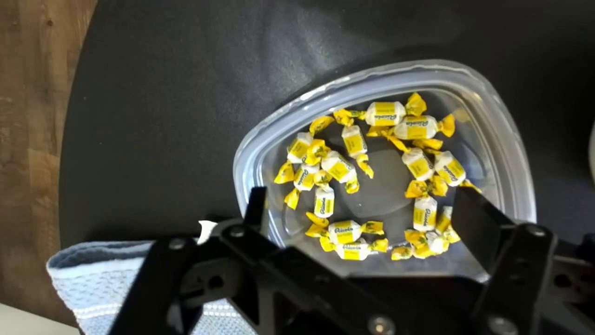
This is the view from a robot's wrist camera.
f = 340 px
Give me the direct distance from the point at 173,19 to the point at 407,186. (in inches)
8.2 inches
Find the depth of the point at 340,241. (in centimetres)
27.0 centimetres
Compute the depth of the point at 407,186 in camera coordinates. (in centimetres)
25.8 centimetres
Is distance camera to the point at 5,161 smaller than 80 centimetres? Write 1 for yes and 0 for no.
0
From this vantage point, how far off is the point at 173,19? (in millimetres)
242 millimetres
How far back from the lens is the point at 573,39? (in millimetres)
212 millimetres
